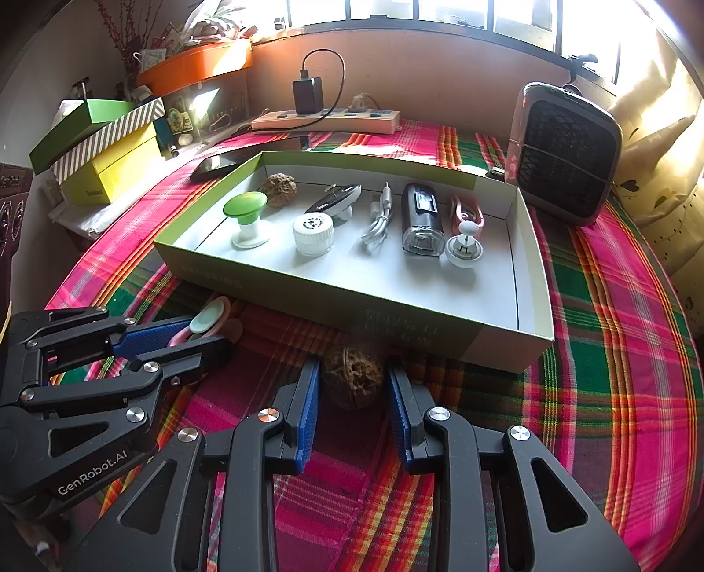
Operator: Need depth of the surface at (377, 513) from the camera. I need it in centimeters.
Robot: The camera is 8.5 cm from the surface at (377, 513).
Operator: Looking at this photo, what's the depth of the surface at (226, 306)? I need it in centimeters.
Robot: It's roughly 12.9 cm from the lens.
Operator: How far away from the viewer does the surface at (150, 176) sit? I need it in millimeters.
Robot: 353 mm.
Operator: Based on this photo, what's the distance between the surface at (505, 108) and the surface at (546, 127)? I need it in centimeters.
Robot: Looks like 29.9 cm.
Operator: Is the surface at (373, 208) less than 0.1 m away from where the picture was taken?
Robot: no
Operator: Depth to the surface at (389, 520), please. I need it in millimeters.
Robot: Looks like 83 mm.
